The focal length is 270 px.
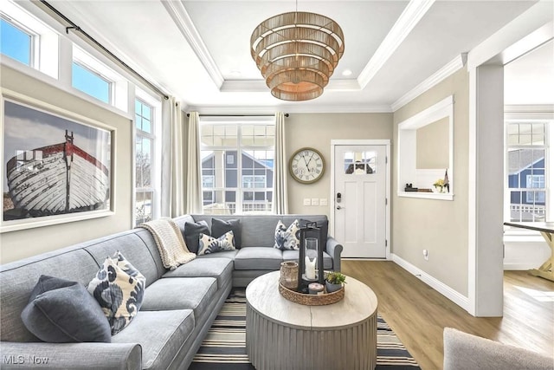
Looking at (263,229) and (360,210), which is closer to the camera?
(263,229)

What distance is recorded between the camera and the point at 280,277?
6.83 feet

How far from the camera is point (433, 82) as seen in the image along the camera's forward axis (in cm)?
339

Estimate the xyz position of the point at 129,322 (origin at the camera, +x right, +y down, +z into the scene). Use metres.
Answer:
(-0.87, 0.81, 1.58)

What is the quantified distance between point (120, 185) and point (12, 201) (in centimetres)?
112

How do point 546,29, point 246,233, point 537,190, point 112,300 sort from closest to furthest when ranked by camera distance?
point 112,300, point 546,29, point 246,233, point 537,190

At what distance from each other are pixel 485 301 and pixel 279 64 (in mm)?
2905

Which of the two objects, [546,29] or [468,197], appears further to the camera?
[468,197]

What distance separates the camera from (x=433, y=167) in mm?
4246

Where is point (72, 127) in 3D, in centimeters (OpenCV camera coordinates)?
(-162, -45, 211)

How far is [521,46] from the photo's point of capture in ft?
7.27

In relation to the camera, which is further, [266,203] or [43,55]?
[266,203]

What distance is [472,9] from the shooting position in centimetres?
207

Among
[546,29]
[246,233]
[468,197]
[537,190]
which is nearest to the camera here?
[546,29]

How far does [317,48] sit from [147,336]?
2.02 m

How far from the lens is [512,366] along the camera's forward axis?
2.19ft

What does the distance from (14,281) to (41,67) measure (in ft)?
5.30

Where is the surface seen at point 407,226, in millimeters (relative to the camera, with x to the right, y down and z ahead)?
(2012, 642, 4125)

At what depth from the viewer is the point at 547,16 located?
1.95 meters

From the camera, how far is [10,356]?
104cm

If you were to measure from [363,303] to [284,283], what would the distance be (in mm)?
577

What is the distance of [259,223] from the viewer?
3791 millimetres

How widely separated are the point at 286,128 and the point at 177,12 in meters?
2.71
